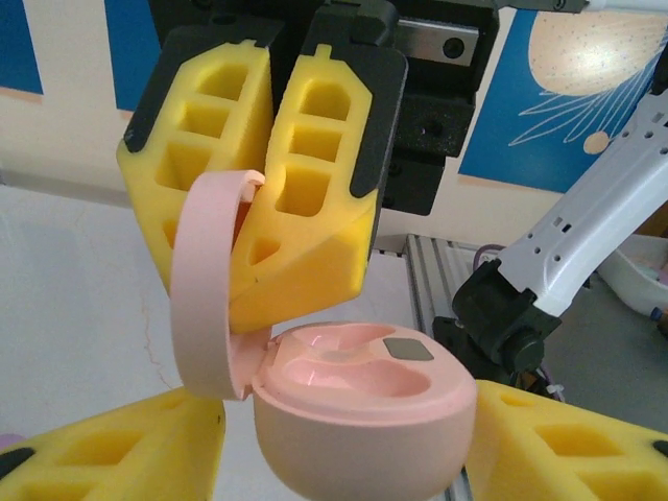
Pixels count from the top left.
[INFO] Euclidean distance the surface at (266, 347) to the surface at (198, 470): 1.0 inches.
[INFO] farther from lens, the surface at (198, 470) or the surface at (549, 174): The surface at (549, 174).
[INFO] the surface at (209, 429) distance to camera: 3.2 inches.
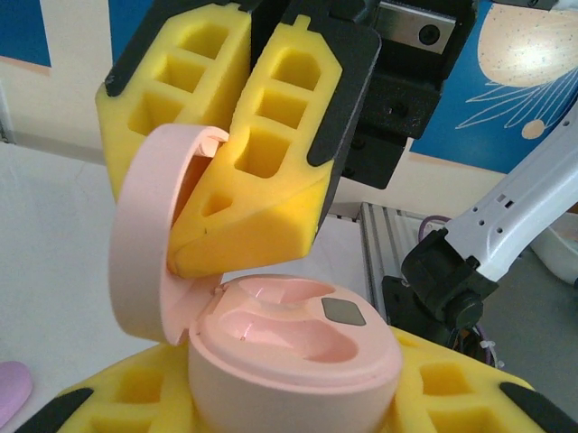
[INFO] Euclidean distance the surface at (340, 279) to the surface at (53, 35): 24.3 inches.
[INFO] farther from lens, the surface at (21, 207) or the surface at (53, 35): The surface at (53, 35).
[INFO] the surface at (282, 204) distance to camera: 2.7 inches.
